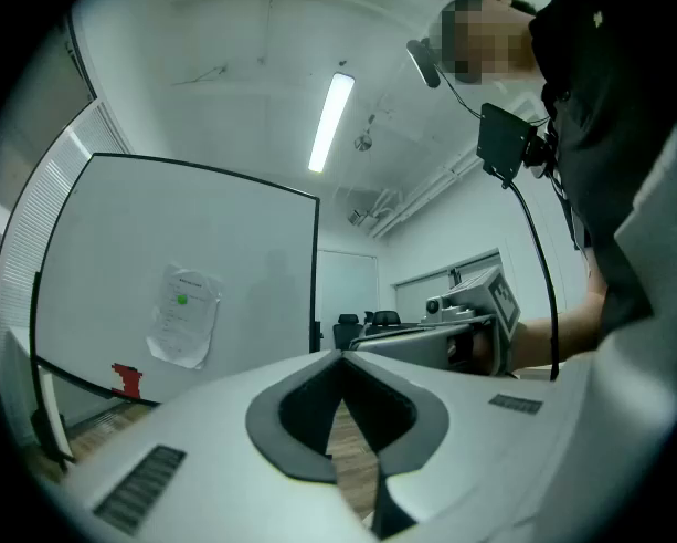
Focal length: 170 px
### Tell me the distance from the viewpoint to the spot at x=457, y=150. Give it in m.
1.998

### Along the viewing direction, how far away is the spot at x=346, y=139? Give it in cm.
212.3

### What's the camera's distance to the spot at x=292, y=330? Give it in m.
0.551

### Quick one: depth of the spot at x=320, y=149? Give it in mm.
1652

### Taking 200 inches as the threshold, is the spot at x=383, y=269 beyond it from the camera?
no

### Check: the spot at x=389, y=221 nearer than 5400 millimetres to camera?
yes

